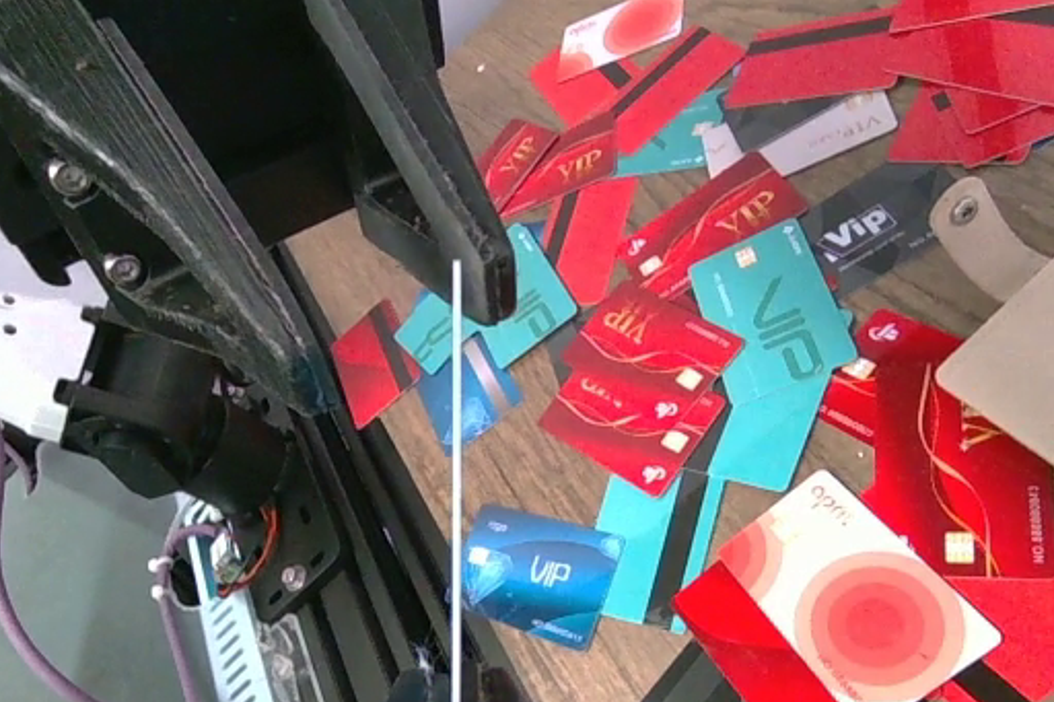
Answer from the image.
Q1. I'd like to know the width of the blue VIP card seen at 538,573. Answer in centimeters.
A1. 5.3

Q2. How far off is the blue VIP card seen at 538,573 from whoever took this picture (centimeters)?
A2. 37.6

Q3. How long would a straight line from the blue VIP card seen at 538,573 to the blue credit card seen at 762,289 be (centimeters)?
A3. 16.7

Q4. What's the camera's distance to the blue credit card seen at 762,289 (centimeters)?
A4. 36.8

